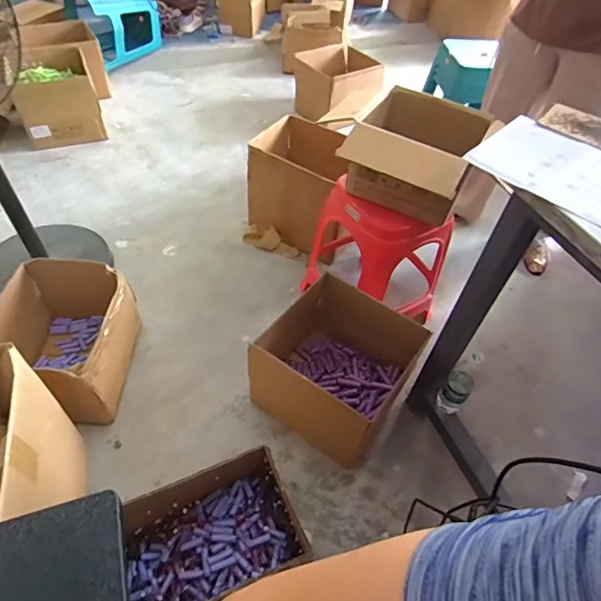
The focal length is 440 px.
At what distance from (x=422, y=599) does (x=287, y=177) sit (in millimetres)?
1507

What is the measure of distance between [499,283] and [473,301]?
2.74 inches

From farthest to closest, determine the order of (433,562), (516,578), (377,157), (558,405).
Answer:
1. (558,405)
2. (377,157)
3. (433,562)
4. (516,578)

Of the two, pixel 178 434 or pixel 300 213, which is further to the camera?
pixel 300 213

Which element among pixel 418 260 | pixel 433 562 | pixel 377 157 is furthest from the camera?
pixel 418 260

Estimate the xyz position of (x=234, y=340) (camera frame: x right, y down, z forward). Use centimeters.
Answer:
(-21.9, 13.2, 145.2)

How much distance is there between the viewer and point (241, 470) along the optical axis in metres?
0.93

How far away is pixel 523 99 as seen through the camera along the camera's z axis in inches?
59.53

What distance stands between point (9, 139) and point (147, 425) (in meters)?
1.82

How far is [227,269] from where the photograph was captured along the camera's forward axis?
63.89 inches

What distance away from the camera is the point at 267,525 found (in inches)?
37.21

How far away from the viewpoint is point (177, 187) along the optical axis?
79.67 inches

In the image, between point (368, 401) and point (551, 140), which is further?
point (368, 401)

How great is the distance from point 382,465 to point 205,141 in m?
1.86

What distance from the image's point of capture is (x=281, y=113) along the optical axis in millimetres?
2743

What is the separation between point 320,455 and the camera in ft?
3.97

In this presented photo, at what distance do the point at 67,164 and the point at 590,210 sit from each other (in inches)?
86.55

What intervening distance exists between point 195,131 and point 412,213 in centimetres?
152.6

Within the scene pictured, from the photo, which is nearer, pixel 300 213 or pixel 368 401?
pixel 368 401

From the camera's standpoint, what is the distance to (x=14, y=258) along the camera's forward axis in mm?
1523

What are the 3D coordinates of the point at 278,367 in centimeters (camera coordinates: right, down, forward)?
(-5.1, 15.9, 103.5)

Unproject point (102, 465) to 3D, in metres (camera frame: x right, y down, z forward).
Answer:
(-0.525, 0.438, 1.156)

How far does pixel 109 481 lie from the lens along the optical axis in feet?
3.69
